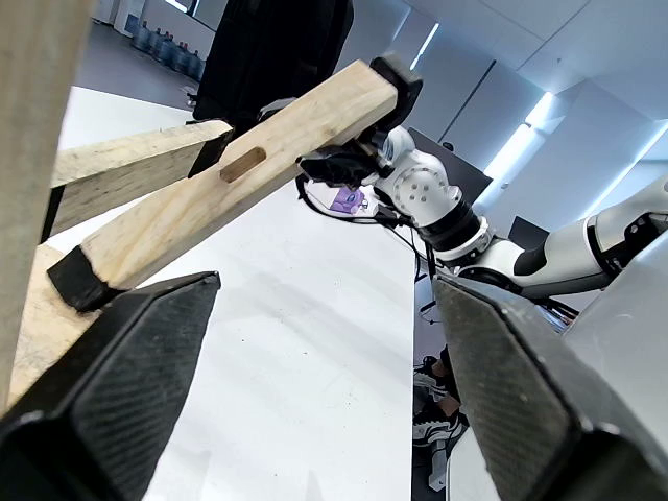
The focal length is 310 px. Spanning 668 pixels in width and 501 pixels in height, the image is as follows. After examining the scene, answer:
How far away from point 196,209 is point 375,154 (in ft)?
0.474

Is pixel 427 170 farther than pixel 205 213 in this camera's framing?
Yes

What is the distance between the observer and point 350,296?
0.453 m

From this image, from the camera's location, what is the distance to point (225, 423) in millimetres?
214

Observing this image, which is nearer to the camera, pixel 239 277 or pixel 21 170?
pixel 21 170

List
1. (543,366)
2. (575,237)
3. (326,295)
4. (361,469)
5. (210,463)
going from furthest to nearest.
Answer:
(326,295) → (575,237) → (361,469) → (210,463) → (543,366)

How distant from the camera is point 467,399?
0.079m

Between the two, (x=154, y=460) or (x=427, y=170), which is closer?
(x=154, y=460)

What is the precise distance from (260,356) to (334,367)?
79 mm

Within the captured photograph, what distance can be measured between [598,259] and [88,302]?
402 millimetres

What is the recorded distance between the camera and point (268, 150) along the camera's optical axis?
0.699 ft

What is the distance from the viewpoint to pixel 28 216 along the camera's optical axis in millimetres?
67

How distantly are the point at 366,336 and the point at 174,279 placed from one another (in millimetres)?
328

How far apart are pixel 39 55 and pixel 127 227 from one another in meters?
0.177

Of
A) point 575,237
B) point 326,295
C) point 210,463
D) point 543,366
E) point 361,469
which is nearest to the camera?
point 543,366

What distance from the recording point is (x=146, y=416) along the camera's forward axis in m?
0.063

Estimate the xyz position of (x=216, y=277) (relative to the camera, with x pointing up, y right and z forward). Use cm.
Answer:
(-0.3, -3.6, 9.8)

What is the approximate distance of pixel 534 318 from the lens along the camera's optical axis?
65 millimetres

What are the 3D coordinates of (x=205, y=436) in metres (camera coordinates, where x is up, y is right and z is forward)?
(-0.107, -0.081, 0.200)

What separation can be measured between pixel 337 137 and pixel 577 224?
0.257 metres

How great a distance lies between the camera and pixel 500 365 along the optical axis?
0.209 ft

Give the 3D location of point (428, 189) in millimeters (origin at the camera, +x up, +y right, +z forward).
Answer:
(81, 99, 330)

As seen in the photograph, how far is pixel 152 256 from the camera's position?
20.1 cm
